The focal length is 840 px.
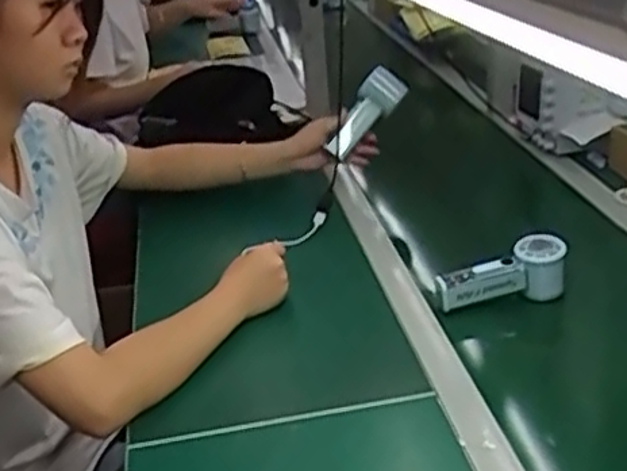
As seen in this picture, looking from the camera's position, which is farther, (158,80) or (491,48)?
(158,80)

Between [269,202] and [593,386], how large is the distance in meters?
0.587

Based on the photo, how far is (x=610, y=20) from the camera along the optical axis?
447 millimetres

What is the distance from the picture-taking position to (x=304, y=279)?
105.1 cm

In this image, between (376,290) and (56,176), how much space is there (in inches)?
16.84

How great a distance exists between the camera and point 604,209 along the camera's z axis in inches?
46.15

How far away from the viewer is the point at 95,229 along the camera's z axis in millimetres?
1165

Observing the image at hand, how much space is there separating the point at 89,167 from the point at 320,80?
444 mm

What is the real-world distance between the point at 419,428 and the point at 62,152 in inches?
22.97

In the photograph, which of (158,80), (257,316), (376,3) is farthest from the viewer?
(376,3)

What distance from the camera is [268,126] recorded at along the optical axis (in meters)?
1.454

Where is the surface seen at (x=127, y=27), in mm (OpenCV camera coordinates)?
(-403, -450, 1823)

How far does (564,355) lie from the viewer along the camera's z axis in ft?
4.493

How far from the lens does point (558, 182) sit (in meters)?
1.314

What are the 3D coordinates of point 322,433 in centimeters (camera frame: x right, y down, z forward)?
(0.9, 19.8, 84.1)

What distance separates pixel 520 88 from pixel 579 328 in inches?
15.52

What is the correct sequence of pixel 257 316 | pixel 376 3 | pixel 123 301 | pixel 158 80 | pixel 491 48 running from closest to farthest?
pixel 257 316, pixel 123 301, pixel 491 48, pixel 158 80, pixel 376 3

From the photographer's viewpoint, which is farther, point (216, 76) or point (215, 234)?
point (216, 76)

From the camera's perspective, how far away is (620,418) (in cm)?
126.1

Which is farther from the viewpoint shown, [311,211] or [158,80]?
[158,80]

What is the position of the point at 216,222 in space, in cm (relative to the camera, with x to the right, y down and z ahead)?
(-13.7, -1.8, 118.7)

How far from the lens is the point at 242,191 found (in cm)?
121.1

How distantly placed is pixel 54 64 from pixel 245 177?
39.1 cm
